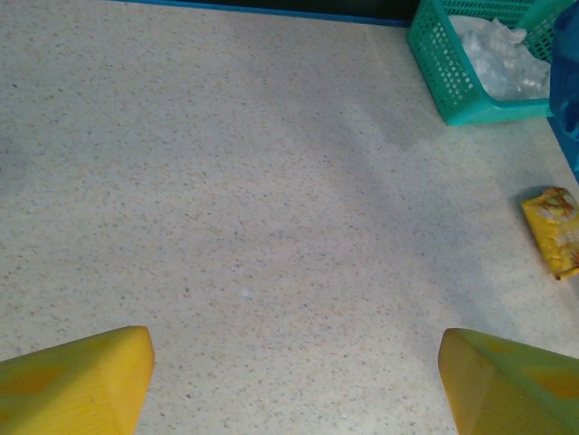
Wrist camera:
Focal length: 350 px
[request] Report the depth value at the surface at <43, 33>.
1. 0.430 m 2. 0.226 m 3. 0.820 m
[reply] 1
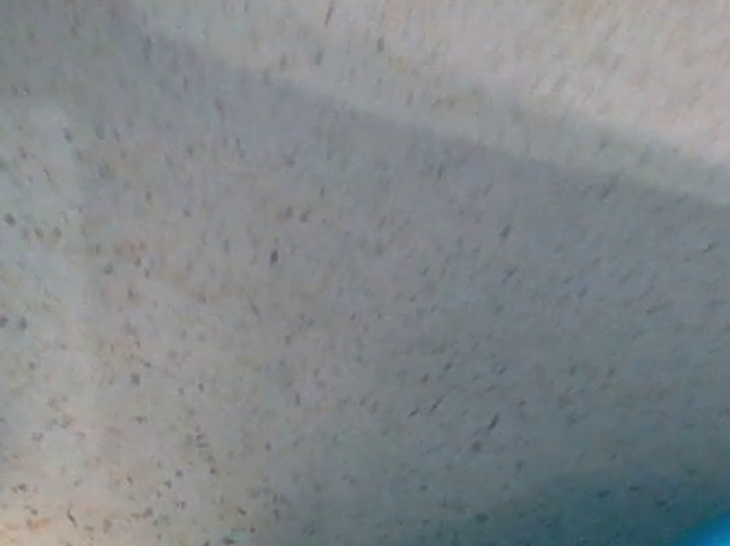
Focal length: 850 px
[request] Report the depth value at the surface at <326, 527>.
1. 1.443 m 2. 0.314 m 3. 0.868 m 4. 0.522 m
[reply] 2
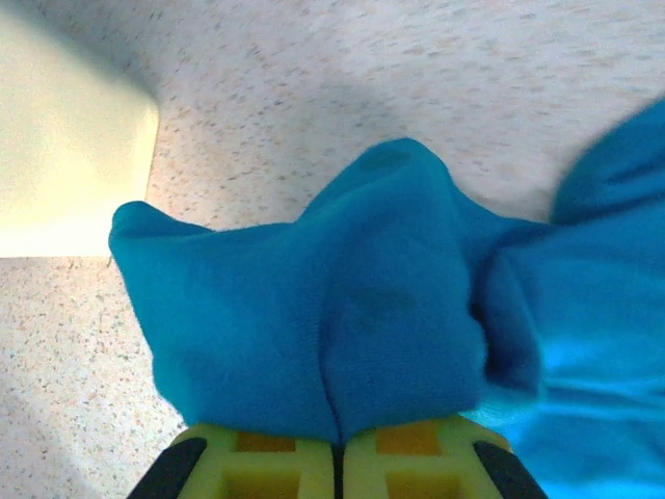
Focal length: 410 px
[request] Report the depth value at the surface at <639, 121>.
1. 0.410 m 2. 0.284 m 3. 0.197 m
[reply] 3
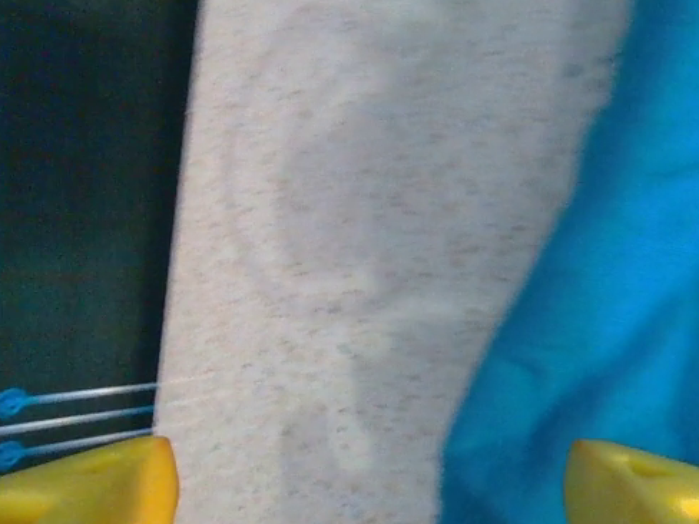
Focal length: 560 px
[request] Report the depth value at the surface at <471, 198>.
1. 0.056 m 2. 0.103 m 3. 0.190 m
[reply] 3
